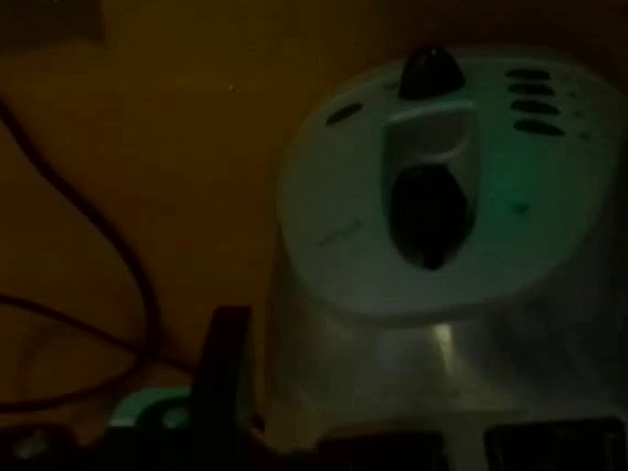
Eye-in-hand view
need width of the black lever
=> 2.3 centimetres
Compare the black lever with the black dial: which one is closer to the camera?
=> the black lever
Now find how far the black dial seen at (430, 75) is from the toaster seen at (340, 237).
=> 8.1 centimetres
